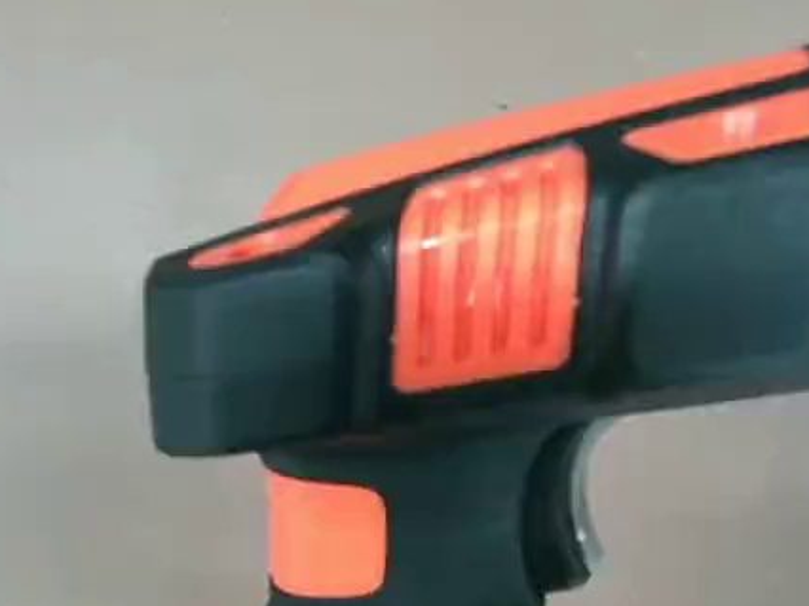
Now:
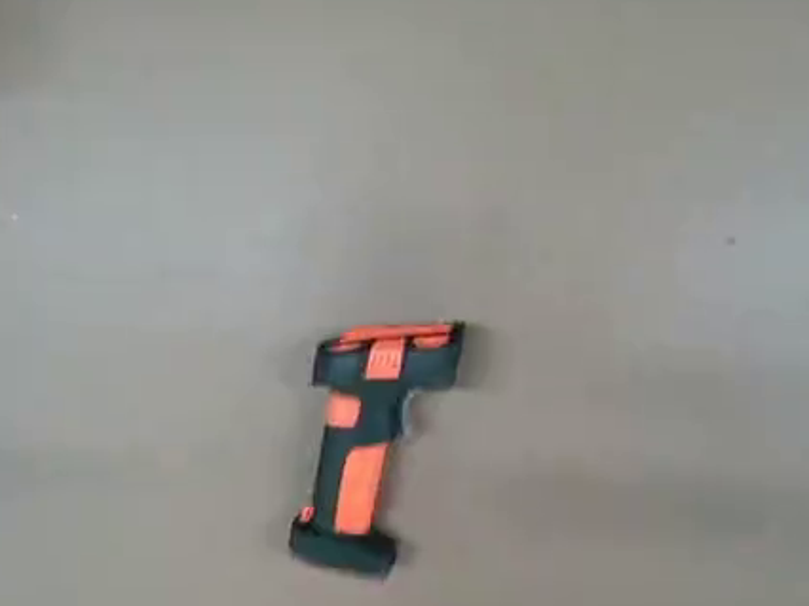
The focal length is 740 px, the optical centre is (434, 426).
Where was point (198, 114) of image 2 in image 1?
out of view
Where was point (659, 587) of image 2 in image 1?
hidden
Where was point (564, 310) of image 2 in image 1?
hidden
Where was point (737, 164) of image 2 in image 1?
out of view
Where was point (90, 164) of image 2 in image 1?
out of view
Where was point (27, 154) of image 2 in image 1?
out of view
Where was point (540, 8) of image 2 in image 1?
out of view
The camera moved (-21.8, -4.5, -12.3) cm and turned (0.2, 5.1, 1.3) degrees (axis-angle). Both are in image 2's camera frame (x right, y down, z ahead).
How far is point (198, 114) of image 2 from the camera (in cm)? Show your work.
Match in image 1: out of view, so can't triangulate
Estimated depth ≈ 51.5 cm
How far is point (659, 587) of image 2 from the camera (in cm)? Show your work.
Match in image 1: hidden, so can't triangulate
Estimated depth ≈ 56.7 cm
